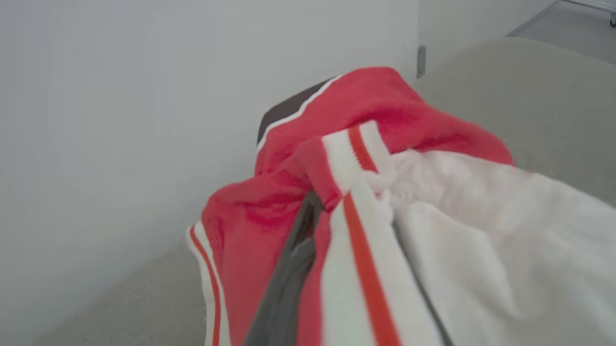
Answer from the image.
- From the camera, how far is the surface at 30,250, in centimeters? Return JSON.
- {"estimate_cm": 44.5}
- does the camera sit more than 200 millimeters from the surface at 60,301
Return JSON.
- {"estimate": true}
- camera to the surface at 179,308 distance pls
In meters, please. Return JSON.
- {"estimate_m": 0.362}
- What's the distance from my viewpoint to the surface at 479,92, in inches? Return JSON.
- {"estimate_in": 18.4}
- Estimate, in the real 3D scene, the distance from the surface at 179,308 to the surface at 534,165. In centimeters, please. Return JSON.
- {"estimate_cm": 43.0}
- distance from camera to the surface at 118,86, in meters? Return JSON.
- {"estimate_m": 0.389}
